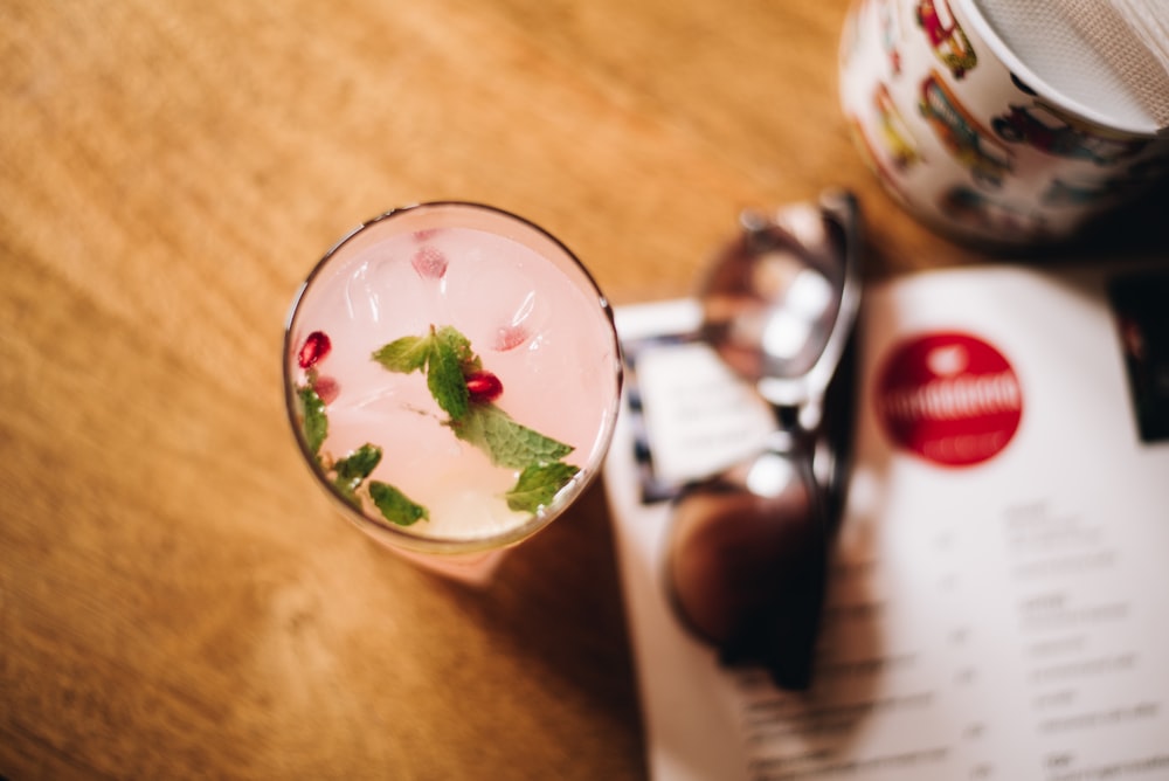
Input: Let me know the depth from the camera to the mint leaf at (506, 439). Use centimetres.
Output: 24.9 cm.
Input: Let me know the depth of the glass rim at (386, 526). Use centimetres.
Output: 24.0 cm.
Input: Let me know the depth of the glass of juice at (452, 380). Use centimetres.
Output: 25.0 cm.
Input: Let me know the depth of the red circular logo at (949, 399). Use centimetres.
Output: 32.4 cm.
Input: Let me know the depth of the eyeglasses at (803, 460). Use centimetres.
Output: 32.0 cm.
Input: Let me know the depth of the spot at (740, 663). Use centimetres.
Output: 31.4 cm.
